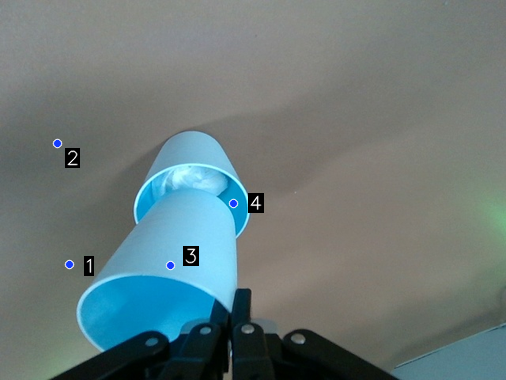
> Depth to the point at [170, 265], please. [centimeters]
roughly 13.1 cm
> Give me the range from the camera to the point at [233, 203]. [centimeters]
roughly 23.1 cm
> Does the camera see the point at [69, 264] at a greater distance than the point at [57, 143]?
yes
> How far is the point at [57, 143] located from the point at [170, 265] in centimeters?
roughly 18.3 cm
